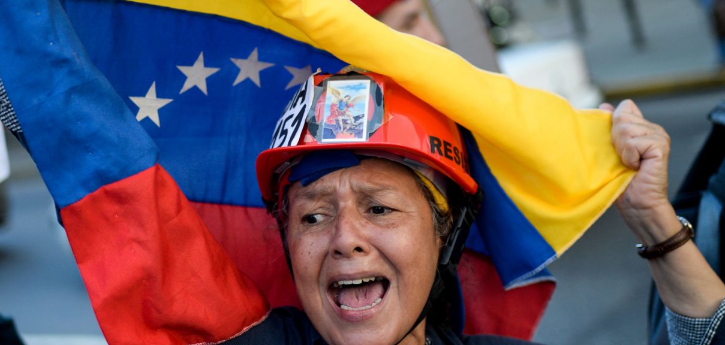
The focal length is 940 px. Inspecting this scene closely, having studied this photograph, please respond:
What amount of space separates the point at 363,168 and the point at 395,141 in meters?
0.11

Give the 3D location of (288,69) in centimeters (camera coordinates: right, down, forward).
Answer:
(-18, -25, 228)

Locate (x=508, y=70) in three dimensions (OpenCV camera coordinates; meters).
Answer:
(1.12, -0.79, 7.35)

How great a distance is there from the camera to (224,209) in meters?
2.31

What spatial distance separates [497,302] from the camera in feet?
8.00

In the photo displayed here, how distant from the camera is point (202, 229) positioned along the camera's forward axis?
196 centimetres

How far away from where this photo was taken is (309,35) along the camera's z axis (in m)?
1.88

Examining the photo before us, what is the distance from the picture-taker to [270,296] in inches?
91.8

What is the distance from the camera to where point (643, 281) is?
573 cm

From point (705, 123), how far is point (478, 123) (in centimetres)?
717

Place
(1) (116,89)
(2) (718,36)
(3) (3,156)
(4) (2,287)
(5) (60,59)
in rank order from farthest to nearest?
(2) (718,36)
(4) (2,287)
(3) (3,156)
(1) (116,89)
(5) (60,59)

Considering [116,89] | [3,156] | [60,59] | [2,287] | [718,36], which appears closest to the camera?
[60,59]

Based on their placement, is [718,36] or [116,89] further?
[718,36]

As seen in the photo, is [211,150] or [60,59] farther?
[211,150]

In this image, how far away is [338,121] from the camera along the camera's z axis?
6.34 feet

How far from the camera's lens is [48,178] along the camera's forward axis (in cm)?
181

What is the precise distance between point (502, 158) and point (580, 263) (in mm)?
4268

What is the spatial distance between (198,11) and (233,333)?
739 mm

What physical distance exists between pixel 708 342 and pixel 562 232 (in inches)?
14.8

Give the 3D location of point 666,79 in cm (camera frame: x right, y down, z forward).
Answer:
(326, -100, 1037)

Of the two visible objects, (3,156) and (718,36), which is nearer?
(3,156)

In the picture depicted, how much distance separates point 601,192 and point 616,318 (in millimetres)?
3420

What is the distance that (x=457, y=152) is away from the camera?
207cm
